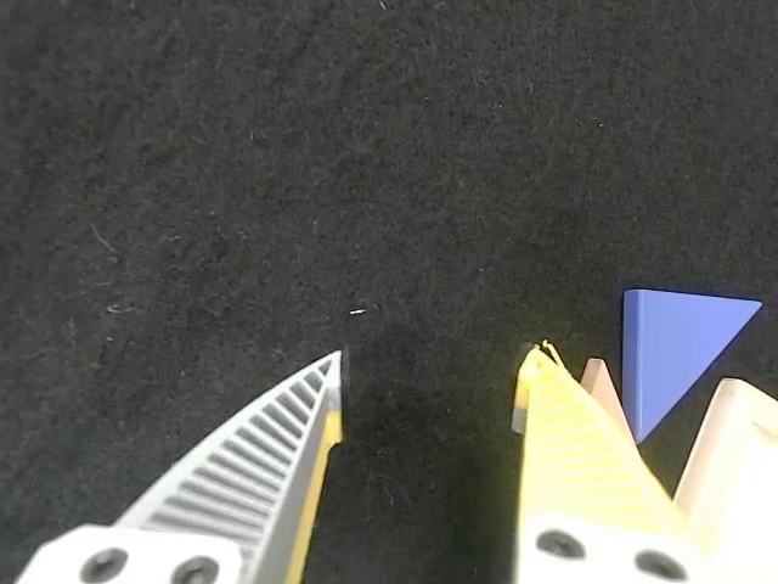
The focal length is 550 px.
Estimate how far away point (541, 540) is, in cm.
7.7
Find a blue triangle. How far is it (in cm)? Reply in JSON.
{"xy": [675, 340], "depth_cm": 17.2}
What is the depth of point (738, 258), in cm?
18.8
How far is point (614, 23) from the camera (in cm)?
18.5
